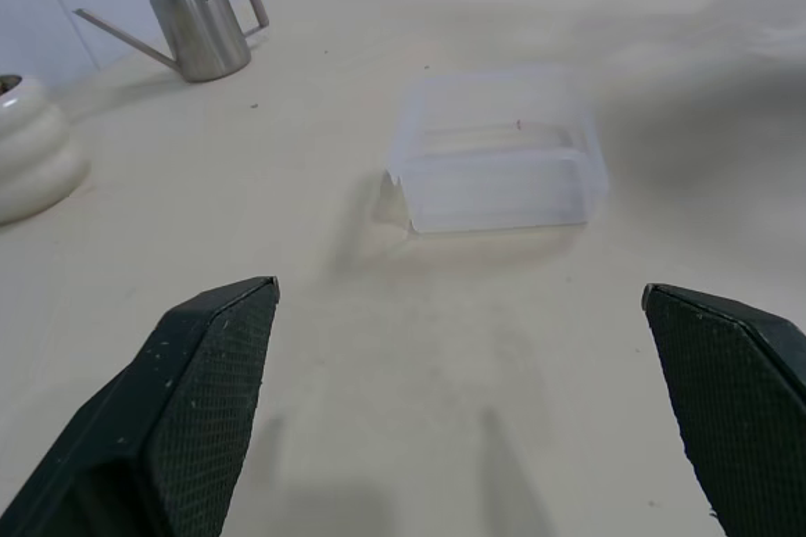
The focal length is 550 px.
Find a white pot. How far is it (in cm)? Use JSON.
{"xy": [22, 154], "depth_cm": 38.8}
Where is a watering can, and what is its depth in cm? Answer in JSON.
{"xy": [197, 28], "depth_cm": 51.7}
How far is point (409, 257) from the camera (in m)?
0.30
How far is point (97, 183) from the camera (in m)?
0.42
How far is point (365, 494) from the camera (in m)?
0.20
